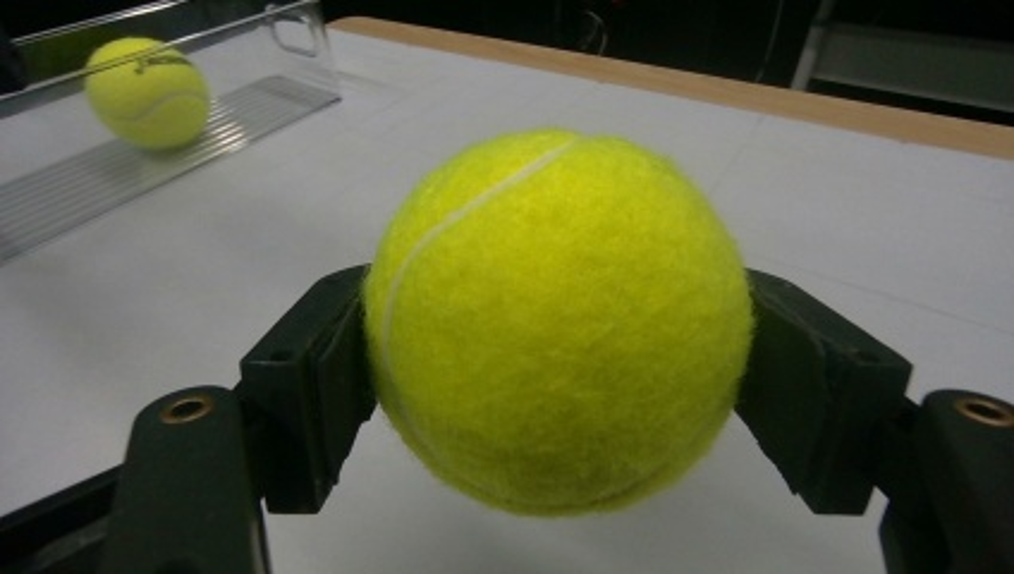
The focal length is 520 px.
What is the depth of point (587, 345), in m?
0.055
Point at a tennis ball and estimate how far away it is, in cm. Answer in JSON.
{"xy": [558, 321], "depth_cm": 5.4}
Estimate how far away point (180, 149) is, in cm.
31.1
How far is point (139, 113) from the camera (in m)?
0.287
